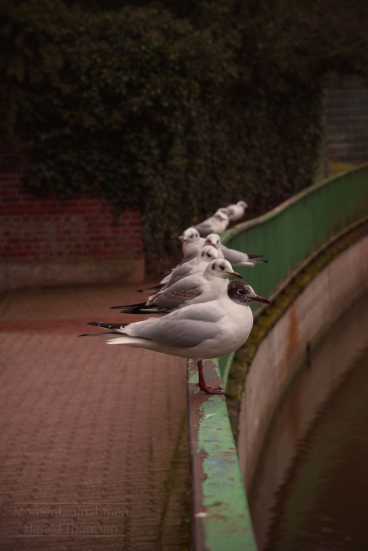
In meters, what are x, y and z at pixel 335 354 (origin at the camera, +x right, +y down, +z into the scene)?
(2.84, 1.49, 16.48)

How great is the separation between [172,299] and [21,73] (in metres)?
8.46

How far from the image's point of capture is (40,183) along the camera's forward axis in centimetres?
1509

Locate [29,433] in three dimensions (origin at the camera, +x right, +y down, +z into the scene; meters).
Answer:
(-1.39, 1.42, 7.91)

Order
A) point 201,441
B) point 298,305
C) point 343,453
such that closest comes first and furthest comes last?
point 201,441 → point 343,453 → point 298,305

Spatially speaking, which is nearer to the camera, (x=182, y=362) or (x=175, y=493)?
(x=175, y=493)

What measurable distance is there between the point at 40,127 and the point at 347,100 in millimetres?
16386

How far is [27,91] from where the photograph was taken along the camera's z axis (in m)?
14.8

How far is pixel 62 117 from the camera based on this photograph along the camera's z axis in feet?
48.7

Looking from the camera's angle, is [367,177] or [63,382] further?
[367,177]

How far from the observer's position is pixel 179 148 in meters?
15.8

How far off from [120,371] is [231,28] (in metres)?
9.61

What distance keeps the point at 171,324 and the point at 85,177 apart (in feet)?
34.8

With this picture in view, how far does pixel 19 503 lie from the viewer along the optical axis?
6.43 metres

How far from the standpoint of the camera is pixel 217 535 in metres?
2.94

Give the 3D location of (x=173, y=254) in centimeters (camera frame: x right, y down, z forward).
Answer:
(-19, -39, 1622)

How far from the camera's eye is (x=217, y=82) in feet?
53.9

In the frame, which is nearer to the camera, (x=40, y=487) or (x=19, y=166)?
(x=40, y=487)

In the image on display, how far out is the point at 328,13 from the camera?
1934 centimetres

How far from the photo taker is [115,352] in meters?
10.9

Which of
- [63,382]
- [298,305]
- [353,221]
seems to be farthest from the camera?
[353,221]

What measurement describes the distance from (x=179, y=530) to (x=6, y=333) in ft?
22.0

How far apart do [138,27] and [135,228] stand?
3.45m
